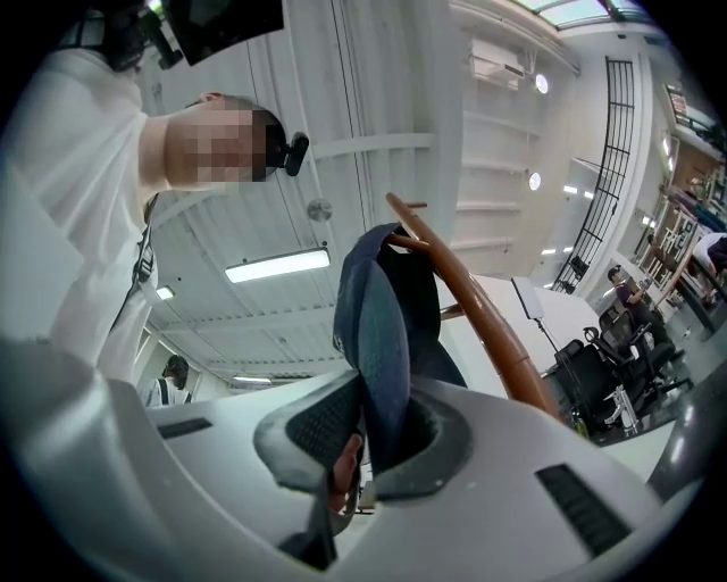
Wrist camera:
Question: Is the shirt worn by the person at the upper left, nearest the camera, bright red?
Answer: No, the shirt worn by that person is white.

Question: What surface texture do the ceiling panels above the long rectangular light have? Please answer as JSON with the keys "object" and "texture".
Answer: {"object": "ceiling panels", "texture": "ridged"}

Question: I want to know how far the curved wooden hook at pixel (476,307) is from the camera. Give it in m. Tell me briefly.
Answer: Its depth is about 0.17 m.

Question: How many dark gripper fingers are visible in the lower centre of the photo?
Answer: There are two dark gripper fingers.

